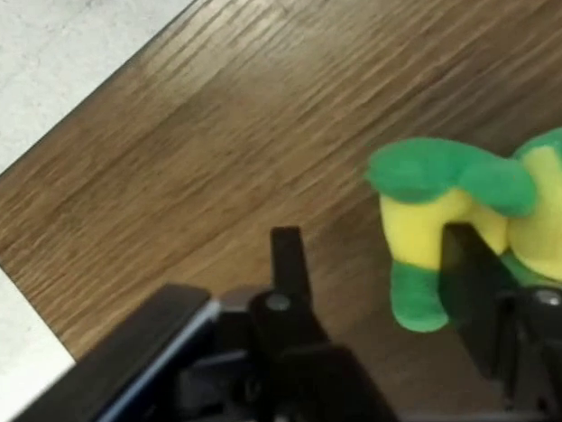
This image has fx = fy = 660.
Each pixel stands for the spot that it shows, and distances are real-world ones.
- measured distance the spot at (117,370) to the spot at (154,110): 0.109 metres
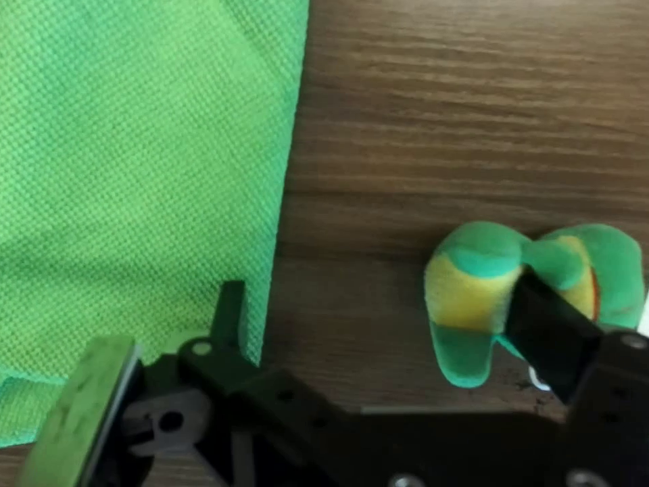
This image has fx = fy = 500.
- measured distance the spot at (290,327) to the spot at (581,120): 0.119 metres
